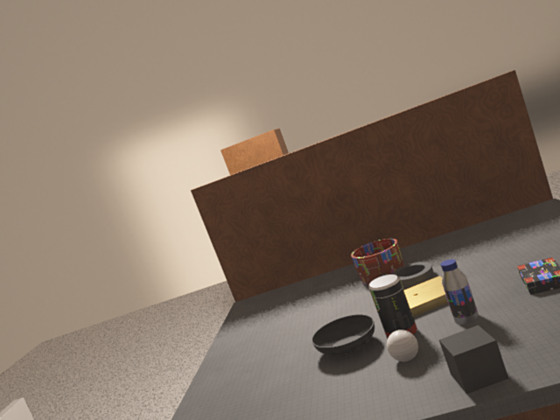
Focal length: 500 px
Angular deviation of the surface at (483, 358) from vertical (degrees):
0°
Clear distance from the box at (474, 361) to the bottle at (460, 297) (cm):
15 centimeters
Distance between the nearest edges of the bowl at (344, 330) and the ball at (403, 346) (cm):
7 centimeters
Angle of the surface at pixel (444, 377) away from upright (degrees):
90°
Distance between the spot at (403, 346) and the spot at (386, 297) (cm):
11 centimeters
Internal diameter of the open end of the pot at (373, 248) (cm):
12 centimeters
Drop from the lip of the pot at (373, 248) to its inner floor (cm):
8 centimeters
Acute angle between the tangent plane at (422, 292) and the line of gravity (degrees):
90°
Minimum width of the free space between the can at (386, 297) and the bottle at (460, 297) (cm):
7 centimeters
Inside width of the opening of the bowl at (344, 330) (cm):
14 centimeters
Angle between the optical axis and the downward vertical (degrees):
82°
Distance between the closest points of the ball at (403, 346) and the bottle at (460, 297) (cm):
11 centimeters
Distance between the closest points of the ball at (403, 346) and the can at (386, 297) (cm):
4 centimeters
